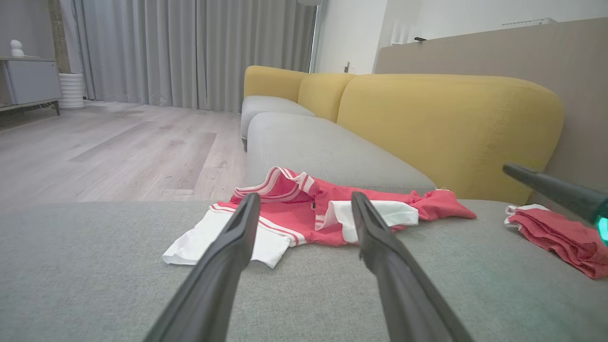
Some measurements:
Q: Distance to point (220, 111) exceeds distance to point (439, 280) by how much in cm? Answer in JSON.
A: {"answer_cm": 299}
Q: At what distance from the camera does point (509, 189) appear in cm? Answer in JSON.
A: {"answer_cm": 70}
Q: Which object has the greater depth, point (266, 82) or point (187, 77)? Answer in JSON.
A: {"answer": "point (187, 77)"}
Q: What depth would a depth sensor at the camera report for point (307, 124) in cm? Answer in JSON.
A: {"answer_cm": 115}
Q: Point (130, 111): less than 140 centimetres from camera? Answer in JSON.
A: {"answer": false}
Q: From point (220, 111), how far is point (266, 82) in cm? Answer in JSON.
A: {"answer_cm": 101}
